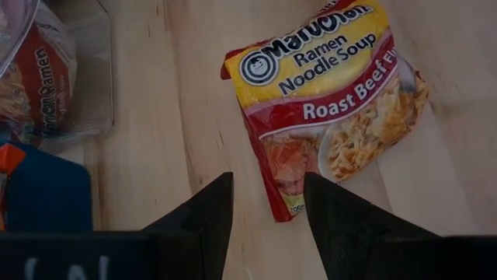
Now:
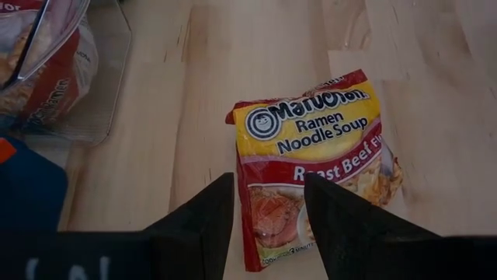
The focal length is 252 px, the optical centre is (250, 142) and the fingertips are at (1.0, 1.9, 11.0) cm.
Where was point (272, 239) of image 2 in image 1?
[295, 185]
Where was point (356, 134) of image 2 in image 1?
[364, 54]
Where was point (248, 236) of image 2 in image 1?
[271, 188]
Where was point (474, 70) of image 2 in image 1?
out of view
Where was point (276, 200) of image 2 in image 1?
[290, 145]
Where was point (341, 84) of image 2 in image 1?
[339, 5]
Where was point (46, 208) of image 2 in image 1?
[77, 206]
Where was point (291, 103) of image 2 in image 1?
[285, 38]
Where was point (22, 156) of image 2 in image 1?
[35, 159]
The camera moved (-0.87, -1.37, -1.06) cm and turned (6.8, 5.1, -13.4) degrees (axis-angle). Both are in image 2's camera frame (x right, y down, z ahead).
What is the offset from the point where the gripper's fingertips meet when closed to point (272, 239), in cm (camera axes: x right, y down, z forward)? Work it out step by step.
In image 1: (295, 185)
Lens distortion: small
Without the rotation = (295, 185) rotated by (-6.8, -5.1, 13.4) degrees = (258, 223)
Parallax in y = 223 − 239 = -16 px
Pixels from centre = 223 − 142 = 81 px
Depth = (focal length × move down − pixels from centre × move ahead) / parallax = (252 × (-1.37) − 81 × (-1.06)) / (-16) = (-345.24 − (-85.86)) / (-16) = -259.38 / (-16) = 16.2 cm
Right of the camera = (x − centre x) × depth / focal length = (272 − 250) × 16.2 / 252 = 1.4 cm
Down from the camera = (y − centre y) × depth / focal length = (239 − 142) × 16.2 / 252 = 6.2 cm
Offset = (right, down, depth) − fingertips = (1.4, 6.2, 16.2) − (1.0, 1.9, 11.0) = (0.4, 4.3, 5.2) cm
Is that point where the fingertips would close? no
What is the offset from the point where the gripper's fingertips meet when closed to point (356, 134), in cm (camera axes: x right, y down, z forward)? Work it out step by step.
In image 1: (364, 54)
Lens distortion: small
Without the rotation = (364, 54) rotated by (-6.8, -5.1, 13.4) degrees = (348, 113)
Parallax in y = 113 − 134 = -21 px
Pixels from centre = 113 − 142 = -29 px
Depth = (focal length × move down − pixels from centre × move ahead) / parallax = (252 × (-1.37) − (-29) × (-1.06)) / (-21) = (-345.24 − 30.74) / (-21) = -375.98 / (-21) = 17.9 cm
Right of the camera = (x − centre x) × depth / focal length = (356 − 250) × 17.9 / 252 = 7.5 cm
Down from the camera = (y − centre y) × depth / focal length = (134 − 142) × 17.9 / 252 = -0.6 cm
Offset = (right, down, depth) − fingertips = (7.5, -0.6, 17.9) − (1.0, 1.9, 11.0) = (6.5, -2.5, 6.9) cm
Is that point where the fingertips would close? no
